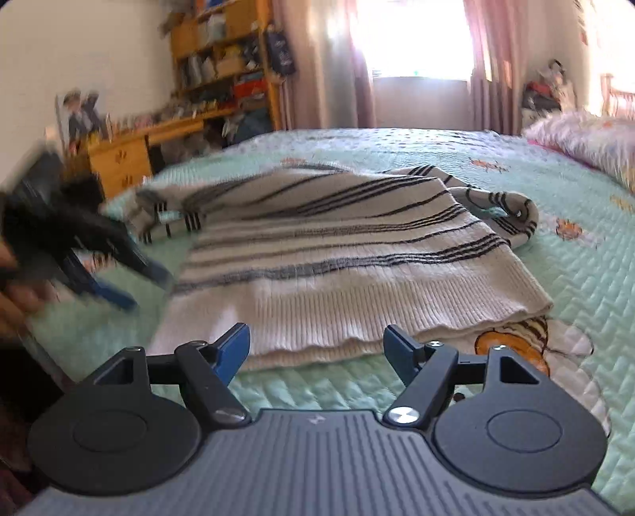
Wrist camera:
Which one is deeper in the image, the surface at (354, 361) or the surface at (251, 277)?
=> the surface at (251, 277)
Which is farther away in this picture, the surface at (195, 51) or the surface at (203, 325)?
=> the surface at (195, 51)
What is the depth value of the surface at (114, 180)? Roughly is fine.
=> 134cm
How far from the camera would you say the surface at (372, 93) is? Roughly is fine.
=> 216cm
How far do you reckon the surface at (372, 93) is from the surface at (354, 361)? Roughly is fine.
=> 246cm
